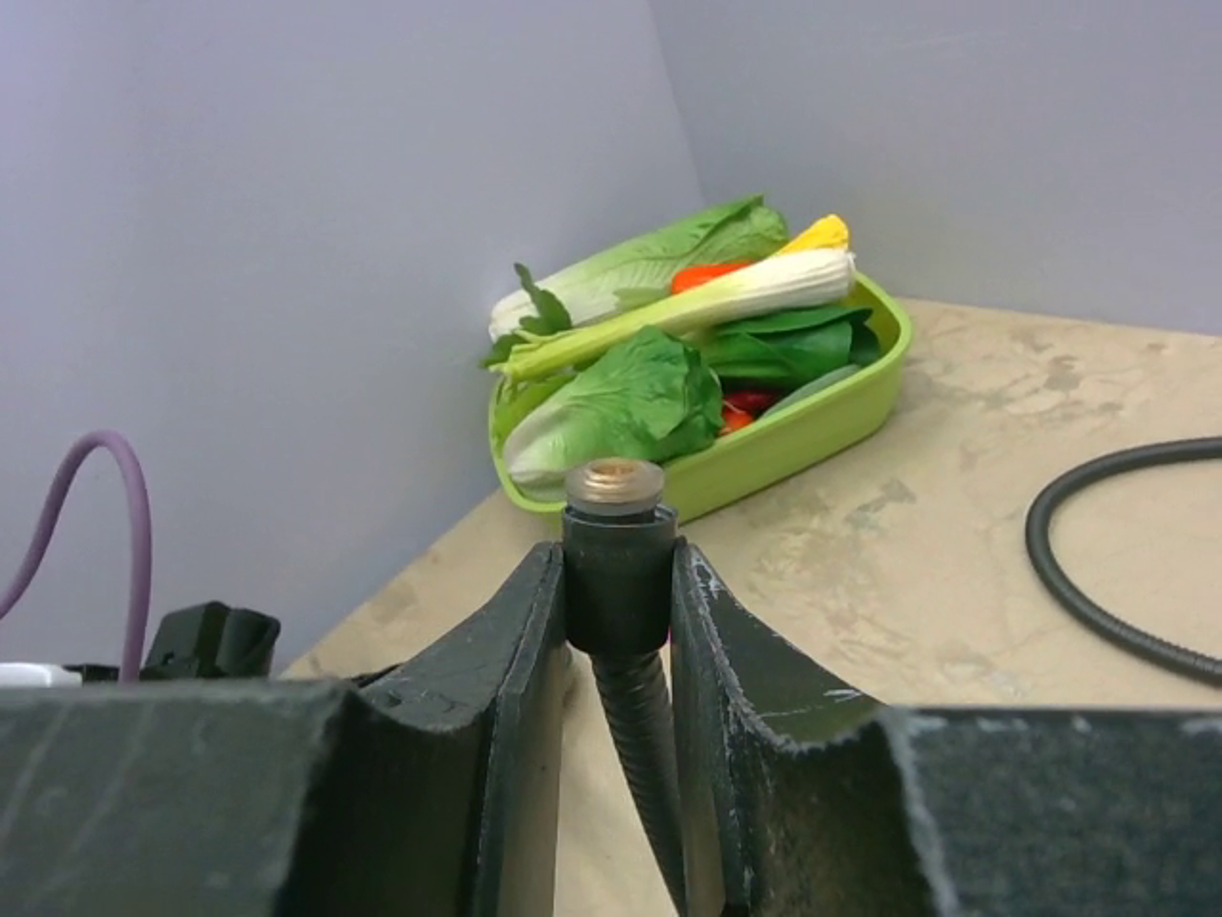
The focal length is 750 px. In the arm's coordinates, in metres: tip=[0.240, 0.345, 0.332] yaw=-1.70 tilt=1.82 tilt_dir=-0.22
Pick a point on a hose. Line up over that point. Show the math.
Hose: at (1180, 660)
Going straight down, the gripper lands at: (619, 560)
Offset right in the picture ≈ 0.202 m
Offset up in the picture ≈ 0.151 m (measured in the arm's xy plane; from this camera angle, the point appears below the landing spot)
Picture right, in the arm's axes = (cos(yaw), sin(yaw)) = (cos(-1.70), sin(-1.70)) = (-0.129, -0.992)
Picture up, in the arm's axes = (-sin(yaw), cos(yaw)) = (0.992, -0.129)
Move = offset right × picture right + offset up × picture up = 0.202 × (-0.129, -0.992) + 0.151 × (0.992, -0.129) = (0.124, -0.220) m
Goal = tip + move = (0.240, 0.345) + (0.124, -0.220) = (0.364, 0.125) m
Distance to move = √(0.124² + (-0.220)²) = 0.253 m
Lined up before the move (within 0.02 m)? 0.253 ≥ 0.02, so no
